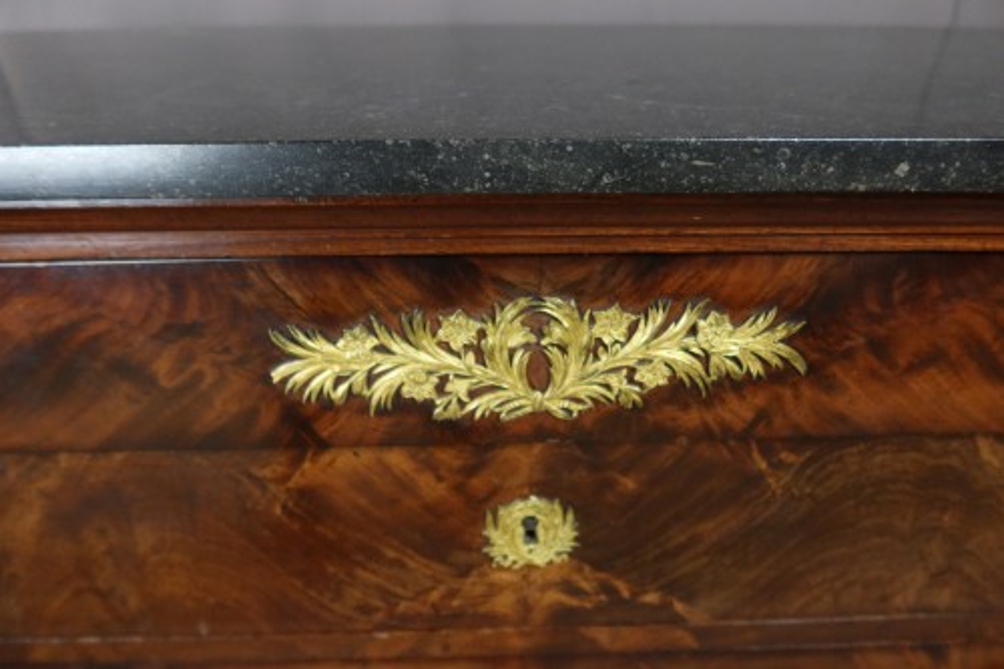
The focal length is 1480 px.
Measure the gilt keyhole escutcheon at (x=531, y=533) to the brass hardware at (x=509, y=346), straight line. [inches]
4.2
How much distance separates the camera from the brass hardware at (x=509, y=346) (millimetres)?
661
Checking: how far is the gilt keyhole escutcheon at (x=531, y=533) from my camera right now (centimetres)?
71.6
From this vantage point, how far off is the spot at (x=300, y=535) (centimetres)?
71.0
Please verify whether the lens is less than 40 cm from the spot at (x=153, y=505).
No
